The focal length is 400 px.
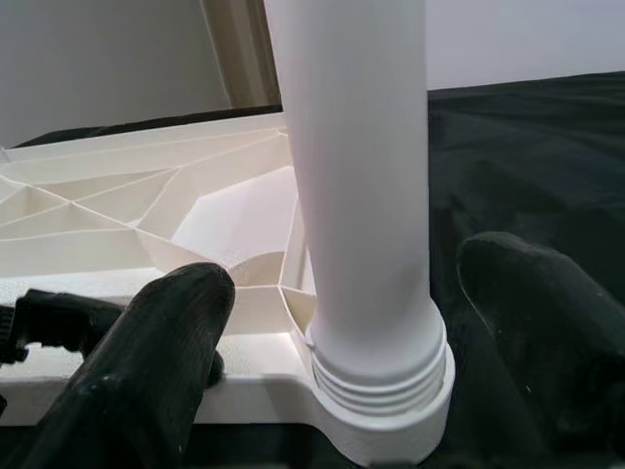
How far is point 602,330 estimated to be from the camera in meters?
0.06

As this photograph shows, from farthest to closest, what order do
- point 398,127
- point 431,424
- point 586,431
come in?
point 431,424 → point 398,127 → point 586,431

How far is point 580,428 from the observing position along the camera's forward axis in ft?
0.21

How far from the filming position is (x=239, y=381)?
0.16 meters

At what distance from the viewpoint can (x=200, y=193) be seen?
14.11 inches

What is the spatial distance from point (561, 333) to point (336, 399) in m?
0.08

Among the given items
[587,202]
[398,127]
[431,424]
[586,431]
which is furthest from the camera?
[587,202]

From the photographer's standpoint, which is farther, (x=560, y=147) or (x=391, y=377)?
(x=560, y=147)

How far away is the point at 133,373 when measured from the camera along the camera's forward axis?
60mm

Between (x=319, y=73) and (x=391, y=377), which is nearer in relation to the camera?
(x=319, y=73)

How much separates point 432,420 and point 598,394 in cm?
7.6

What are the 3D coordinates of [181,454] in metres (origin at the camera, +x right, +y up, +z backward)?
(-0.023, -0.039, -0.068)

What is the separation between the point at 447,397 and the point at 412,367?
0.077ft

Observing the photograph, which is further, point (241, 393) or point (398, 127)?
point (241, 393)

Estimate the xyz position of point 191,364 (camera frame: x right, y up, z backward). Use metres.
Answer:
(-0.023, -0.025, -0.073)

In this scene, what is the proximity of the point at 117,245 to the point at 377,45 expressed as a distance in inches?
9.34

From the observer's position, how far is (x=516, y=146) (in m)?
0.41

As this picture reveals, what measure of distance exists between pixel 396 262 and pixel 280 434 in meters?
0.11

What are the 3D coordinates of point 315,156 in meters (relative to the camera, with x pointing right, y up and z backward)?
(0.001, 0.017, -0.092)

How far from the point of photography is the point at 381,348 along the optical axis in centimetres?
11.5

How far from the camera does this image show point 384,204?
9.3cm

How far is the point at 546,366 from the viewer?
0.222 ft
